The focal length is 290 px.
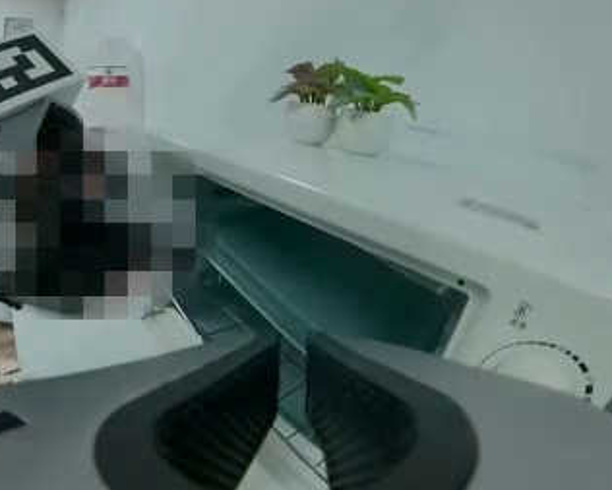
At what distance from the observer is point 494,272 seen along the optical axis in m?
0.115

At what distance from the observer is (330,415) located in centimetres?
9.9

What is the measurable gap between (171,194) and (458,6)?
0.555 m

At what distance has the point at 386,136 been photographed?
0.899 feet

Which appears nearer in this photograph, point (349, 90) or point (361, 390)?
point (361, 390)

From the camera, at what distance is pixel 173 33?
0.909m

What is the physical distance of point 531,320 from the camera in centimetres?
10.9

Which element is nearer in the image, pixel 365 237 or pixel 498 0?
pixel 365 237

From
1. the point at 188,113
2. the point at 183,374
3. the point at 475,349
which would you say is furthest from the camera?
the point at 188,113

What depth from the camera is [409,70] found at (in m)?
0.464

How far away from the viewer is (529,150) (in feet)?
1.274

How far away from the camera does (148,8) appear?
1007mm

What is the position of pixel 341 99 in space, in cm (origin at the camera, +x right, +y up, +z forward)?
(3.7, 13.9, 25.8)

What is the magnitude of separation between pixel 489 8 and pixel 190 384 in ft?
1.973

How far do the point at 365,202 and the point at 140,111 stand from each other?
1.472m

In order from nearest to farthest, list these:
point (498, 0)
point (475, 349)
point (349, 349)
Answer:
point (349, 349) < point (475, 349) < point (498, 0)

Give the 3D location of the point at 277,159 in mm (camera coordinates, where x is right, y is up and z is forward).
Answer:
(-22, 66, 221)

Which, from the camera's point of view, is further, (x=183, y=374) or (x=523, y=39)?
(x=523, y=39)

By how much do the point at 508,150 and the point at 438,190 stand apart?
33.8cm

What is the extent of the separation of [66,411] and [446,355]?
6.21 inches

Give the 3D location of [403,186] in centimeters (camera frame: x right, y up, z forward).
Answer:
(6.6, 3.8, 19.0)

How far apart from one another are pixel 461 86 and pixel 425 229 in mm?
439

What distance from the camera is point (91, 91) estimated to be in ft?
3.348
